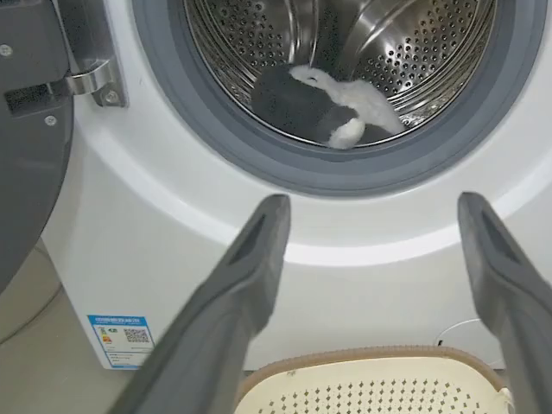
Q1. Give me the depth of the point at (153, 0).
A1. The camera sees the point at (153, 0) at a depth of 356mm.

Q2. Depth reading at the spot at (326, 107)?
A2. The spot at (326, 107) is at a depth of 498mm.

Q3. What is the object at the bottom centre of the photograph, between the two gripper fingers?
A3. It is a cream-coloured basket with small holes and a brown rim.

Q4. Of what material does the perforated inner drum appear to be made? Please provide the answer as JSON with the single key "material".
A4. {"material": "metal"}

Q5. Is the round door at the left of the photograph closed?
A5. No, it is open.

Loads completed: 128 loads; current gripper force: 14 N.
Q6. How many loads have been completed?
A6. A total of 128 loads have been completed.

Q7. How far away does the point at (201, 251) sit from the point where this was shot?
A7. The z-distance from the camera to the point at (201, 251) is 483mm.

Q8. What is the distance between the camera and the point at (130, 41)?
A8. From where the picture was taken, the point at (130, 41) is about 382mm away.

